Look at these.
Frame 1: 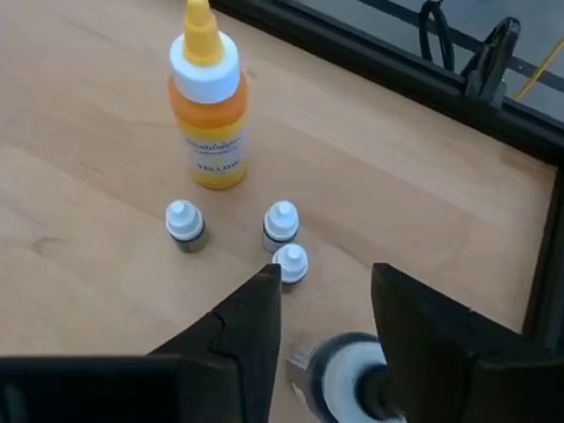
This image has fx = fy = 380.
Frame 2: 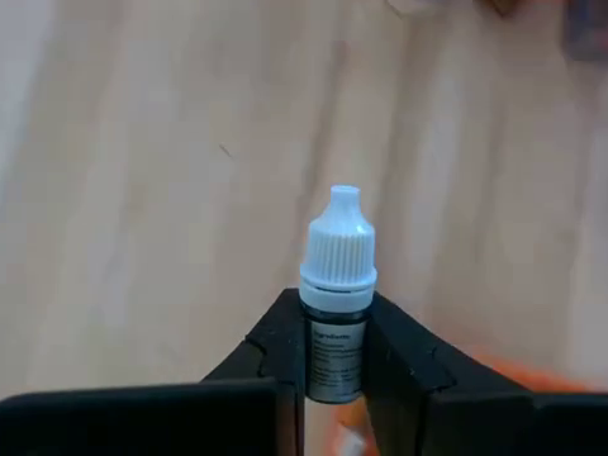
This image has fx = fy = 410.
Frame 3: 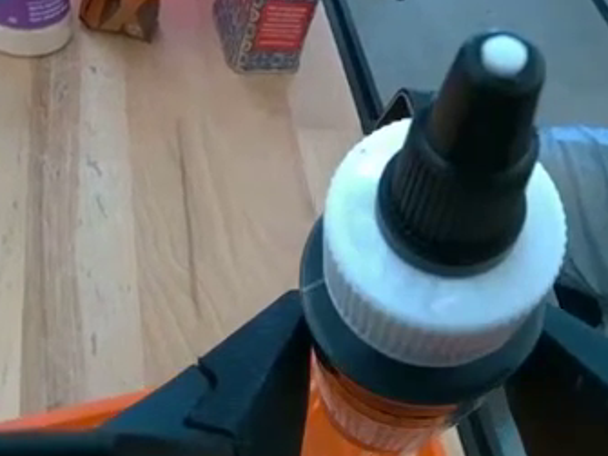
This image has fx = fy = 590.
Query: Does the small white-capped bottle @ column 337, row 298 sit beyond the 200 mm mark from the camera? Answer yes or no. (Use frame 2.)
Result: No.
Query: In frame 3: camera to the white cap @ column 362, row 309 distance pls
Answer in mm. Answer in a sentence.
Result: The depth of the white cap @ column 362, row 309 is 75 mm.
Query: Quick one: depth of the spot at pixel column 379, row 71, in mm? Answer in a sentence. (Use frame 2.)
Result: The camera sees the spot at pixel column 379, row 71 at a depth of 278 mm.
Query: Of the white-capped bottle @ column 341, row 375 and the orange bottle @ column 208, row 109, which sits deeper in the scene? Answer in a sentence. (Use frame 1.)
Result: As for the white-capped bottle @ column 341, row 375 and the orange bottle @ column 208, row 109, the farther away is the orange bottle.
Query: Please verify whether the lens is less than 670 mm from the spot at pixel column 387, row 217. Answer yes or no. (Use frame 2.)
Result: Yes.
